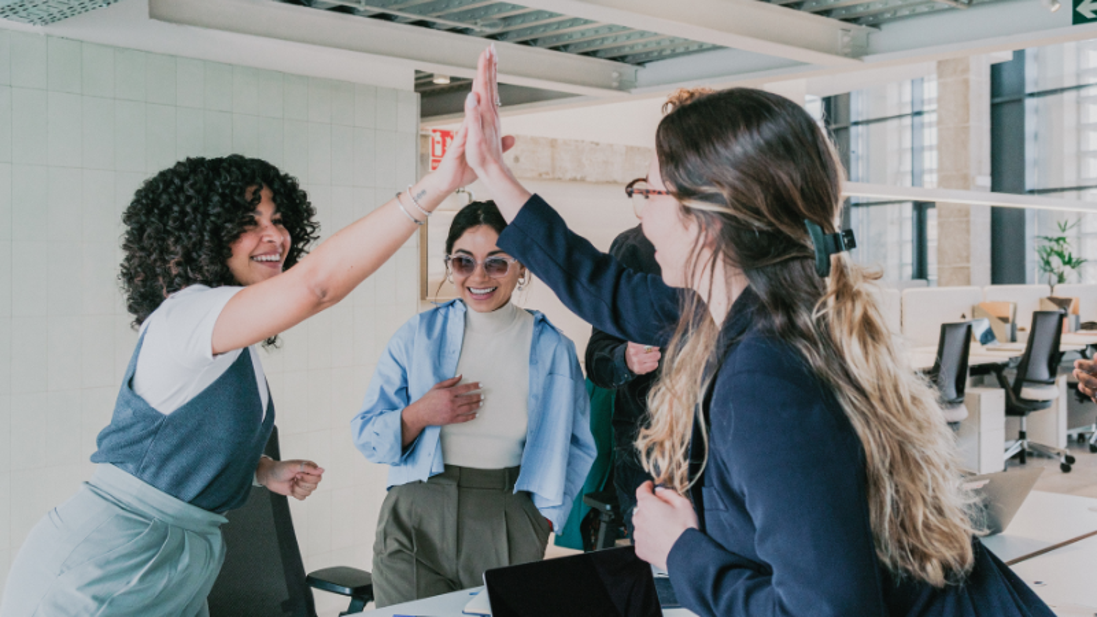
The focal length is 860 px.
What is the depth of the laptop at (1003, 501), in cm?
235.2
